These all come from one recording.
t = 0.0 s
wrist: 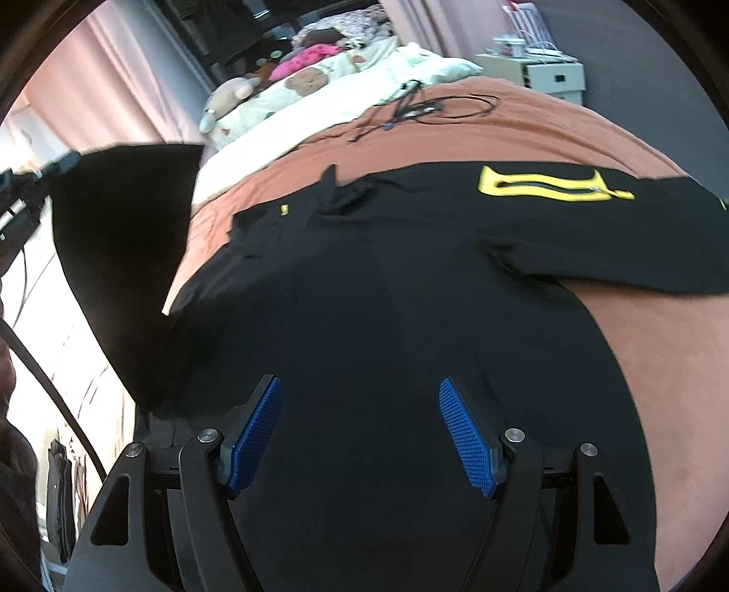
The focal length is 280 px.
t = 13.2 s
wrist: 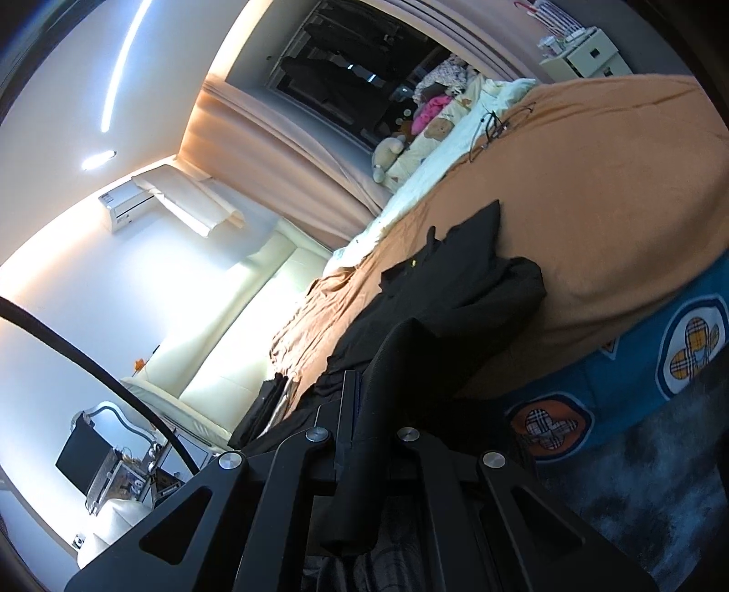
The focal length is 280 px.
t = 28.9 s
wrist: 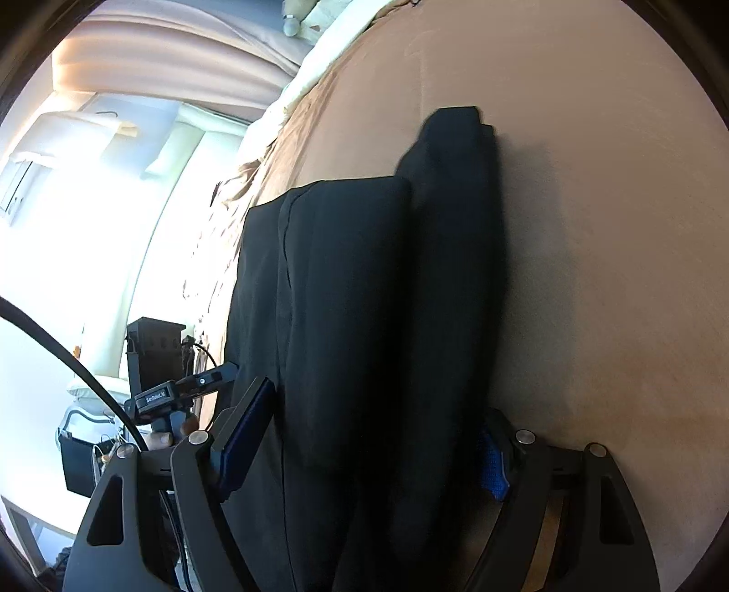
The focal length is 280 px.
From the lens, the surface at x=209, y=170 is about 120 cm away.
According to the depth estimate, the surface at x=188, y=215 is 110 cm from the camera.
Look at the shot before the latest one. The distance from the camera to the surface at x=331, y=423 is 10 cm.
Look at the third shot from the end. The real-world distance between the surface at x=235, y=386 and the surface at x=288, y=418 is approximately 8 cm.
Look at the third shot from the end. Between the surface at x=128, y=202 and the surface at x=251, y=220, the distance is 37 cm.
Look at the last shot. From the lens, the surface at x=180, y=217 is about 108 cm away.
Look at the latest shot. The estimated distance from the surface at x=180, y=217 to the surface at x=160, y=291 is 37 cm.
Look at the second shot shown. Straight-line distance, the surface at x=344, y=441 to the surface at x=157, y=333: 152 cm.
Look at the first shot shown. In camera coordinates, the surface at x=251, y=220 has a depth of 49 cm.
